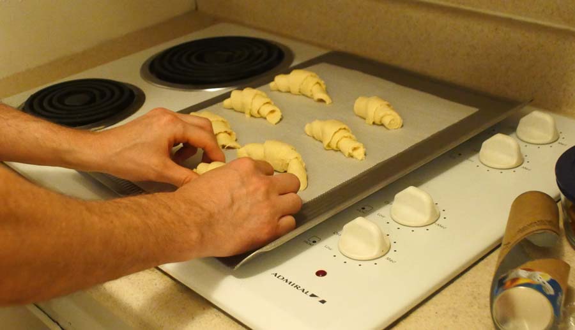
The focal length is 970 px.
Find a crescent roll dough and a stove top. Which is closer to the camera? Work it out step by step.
Crescent roll dough: at (278, 157), depth ≈ 111.5 cm
Stove top: at (315, 249), depth ≈ 100.5 cm
Depths: 100.5 < 111.5
Answer: stove top
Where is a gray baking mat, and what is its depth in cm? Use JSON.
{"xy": [345, 96], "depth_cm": 127.8}
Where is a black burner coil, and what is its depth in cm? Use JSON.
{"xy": [216, 60], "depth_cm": 145.8}
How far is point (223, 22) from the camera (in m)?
1.682
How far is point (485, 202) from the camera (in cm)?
104.8
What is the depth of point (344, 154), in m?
1.130
